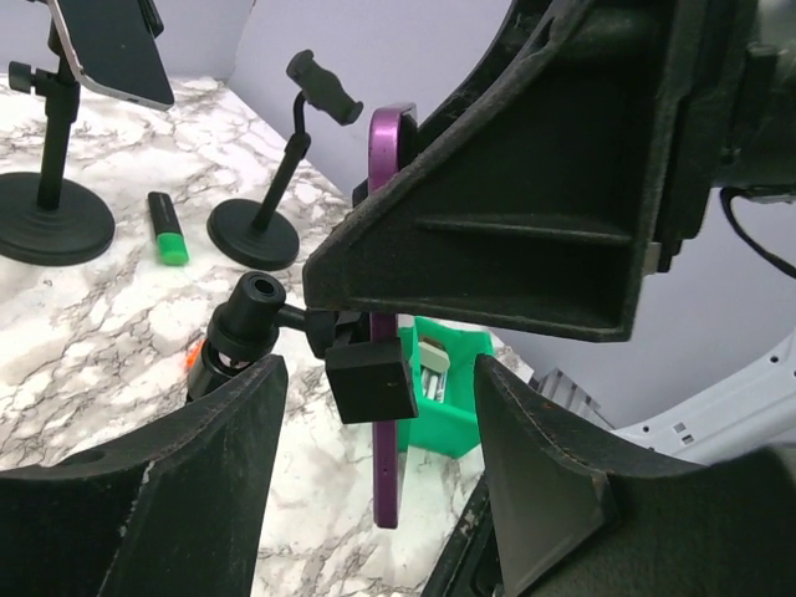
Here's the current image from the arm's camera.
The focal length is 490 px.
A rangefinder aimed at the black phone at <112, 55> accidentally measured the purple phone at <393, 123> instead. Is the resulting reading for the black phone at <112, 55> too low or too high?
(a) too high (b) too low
b
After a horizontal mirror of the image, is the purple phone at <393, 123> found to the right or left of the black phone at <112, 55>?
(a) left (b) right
a
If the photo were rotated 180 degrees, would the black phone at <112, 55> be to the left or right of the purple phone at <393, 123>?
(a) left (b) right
b
